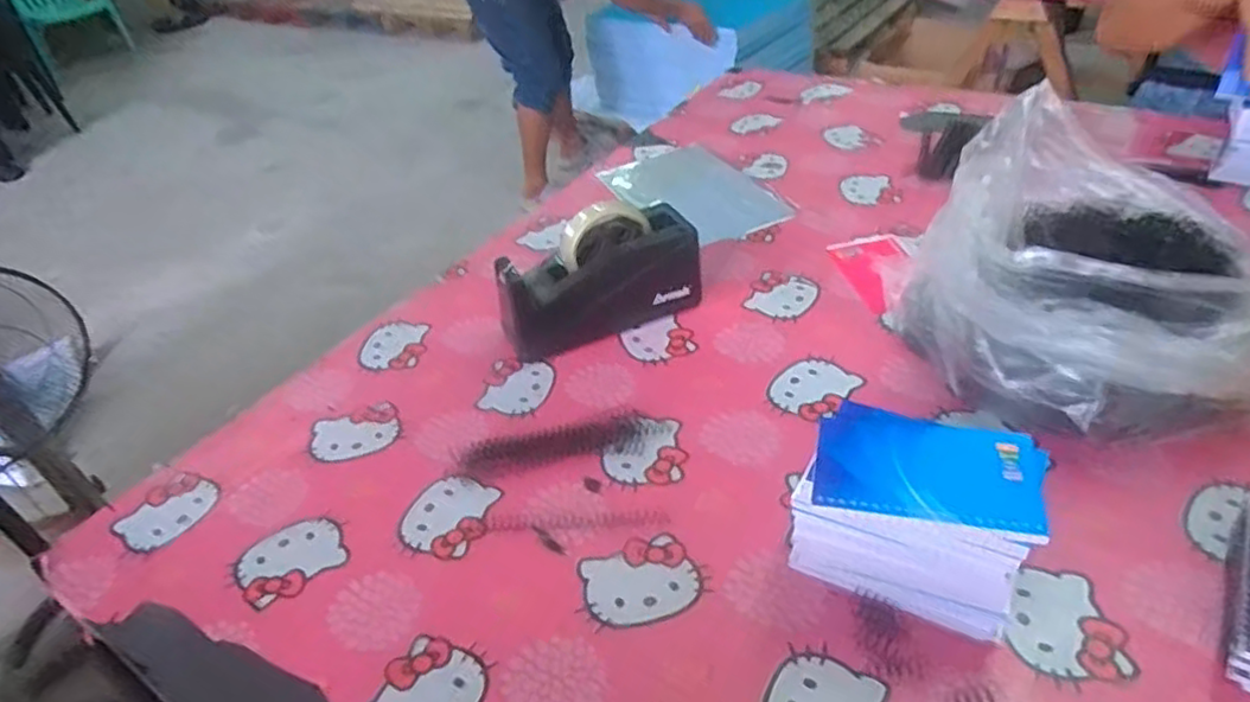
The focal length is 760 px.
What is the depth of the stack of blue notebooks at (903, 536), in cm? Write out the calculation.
Edge pixels: (813, 454), (1048, 542)
Physical span ≈ 16.4 cm
Span in the image = √((1048 - 813)² + (542 - 454)²) = 251 px
Depth = focal length · physical span / span in the image = 760 · 16.4 / 251 = 49.7 cm
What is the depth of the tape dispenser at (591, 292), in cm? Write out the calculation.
Edge pixels: (500, 316), (699, 247)
Physical span ≈ 21.0 cm
Span in the image = √((699 - 500)² + (316 - 247)²) = 211 px
Depth = focal length · physical span / span in the image = 760 · 21.0 / 211 = 75.6 cm
